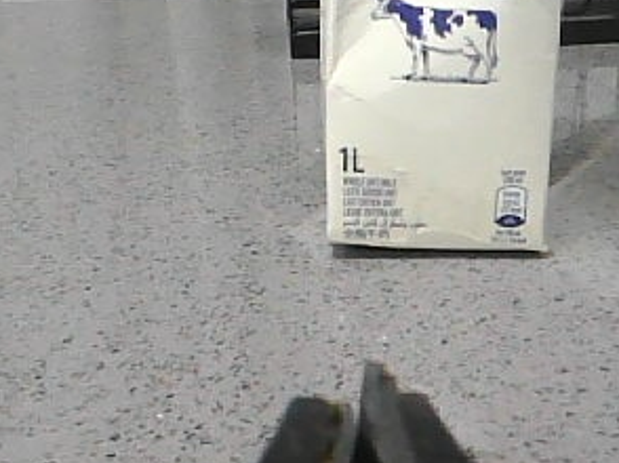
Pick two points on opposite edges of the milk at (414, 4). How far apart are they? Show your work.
Real span ≈ 7.1 cm
Opposite edges: (322, 1), (558, 10)
Span in pixels = √((558 - 322)² + (10 - 1)²) = 236 px
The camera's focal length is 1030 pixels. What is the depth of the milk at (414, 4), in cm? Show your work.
Distance from the camera = focal length · real span / span in pixels = 1030 · 7.1 / 236 = 31.0 cm
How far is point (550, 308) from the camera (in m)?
0.316
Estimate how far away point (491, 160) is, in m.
0.331
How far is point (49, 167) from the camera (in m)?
0.444
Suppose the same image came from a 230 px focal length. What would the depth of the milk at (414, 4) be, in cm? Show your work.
Distance from the camera = focal length · real span / span in pixels = 230 · 7.1 / 236 = 6.9 cm
